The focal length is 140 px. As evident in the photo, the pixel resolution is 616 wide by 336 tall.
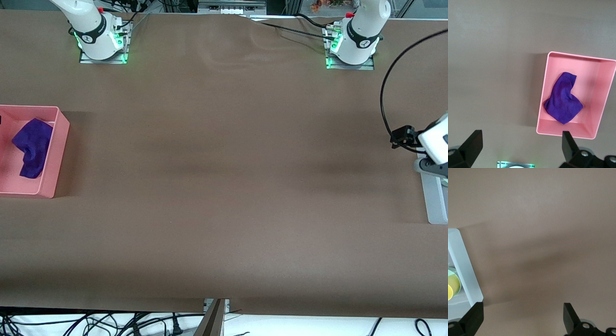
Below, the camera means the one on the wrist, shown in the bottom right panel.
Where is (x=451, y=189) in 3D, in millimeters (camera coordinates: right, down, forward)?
(-263, -206, 445)

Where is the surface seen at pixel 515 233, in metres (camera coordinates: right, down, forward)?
(-0.057, -0.069, 0.491)

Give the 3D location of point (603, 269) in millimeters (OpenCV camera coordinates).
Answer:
(275, 67, 517)

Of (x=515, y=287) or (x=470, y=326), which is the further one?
(x=515, y=287)

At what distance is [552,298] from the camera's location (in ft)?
1.82

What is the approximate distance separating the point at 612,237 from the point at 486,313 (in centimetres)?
58.9

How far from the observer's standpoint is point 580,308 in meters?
0.56

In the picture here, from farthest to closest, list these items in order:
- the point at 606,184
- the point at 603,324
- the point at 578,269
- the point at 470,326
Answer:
the point at 603,324 → the point at 578,269 → the point at 606,184 → the point at 470,326

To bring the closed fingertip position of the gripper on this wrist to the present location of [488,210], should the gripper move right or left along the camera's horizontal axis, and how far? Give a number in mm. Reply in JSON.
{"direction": "left", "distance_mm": 140}

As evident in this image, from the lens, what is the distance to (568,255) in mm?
509

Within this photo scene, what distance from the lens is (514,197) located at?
0.46 meters

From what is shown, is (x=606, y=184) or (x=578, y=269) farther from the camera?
(x=578, y=269)

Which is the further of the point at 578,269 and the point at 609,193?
the point at 578,269

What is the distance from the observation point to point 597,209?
1.516 ft

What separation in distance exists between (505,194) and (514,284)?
333 mm

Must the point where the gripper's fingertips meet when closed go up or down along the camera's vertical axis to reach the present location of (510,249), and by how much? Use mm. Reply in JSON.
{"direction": "up", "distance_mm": 72}

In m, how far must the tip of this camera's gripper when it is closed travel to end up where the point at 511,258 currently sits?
0.36

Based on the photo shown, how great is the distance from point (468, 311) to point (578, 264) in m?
0.46

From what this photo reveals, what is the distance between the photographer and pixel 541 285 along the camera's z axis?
1.774 ft

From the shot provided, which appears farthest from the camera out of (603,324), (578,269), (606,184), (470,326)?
(603,324)

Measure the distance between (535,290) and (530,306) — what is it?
0.08 metres

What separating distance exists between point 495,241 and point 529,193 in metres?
0.21

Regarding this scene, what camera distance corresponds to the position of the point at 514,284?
1.780 feet

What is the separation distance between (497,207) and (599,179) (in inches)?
13.66

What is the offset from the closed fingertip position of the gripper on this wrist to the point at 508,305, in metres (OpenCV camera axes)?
(-0.091, 0.162, 0.404)

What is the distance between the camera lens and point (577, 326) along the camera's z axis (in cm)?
10.5

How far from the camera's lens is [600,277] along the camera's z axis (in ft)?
1.73
